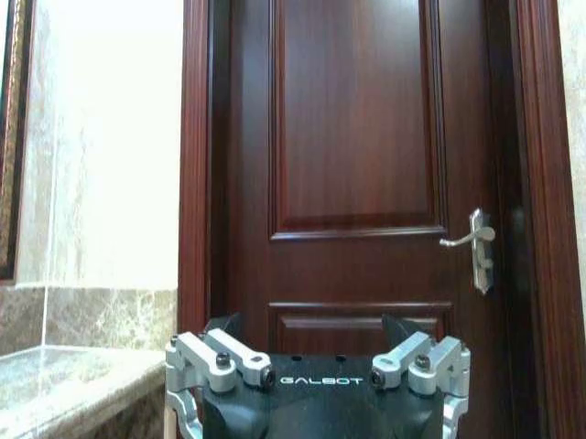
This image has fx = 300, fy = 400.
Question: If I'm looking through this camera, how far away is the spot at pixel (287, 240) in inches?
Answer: The camera sees the spot at pixel (287, 240) at a depth of 30.4 in.

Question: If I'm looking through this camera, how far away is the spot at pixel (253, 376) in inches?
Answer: The camera sees the spot at pixel (253, 376) at a depth of 4.8 in.

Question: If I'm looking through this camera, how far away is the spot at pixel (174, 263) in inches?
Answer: The camera sees the spot at pixel (174, 263) at a depth of 28.4 in.

